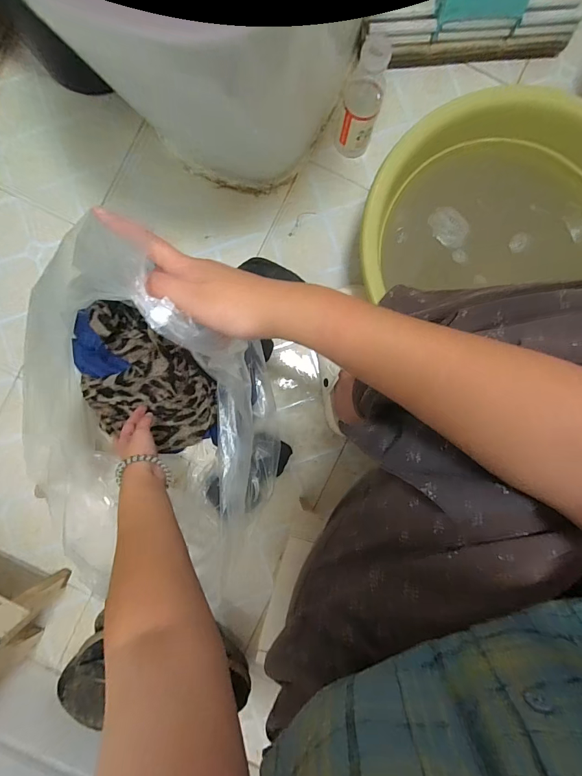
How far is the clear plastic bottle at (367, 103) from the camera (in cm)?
61.2
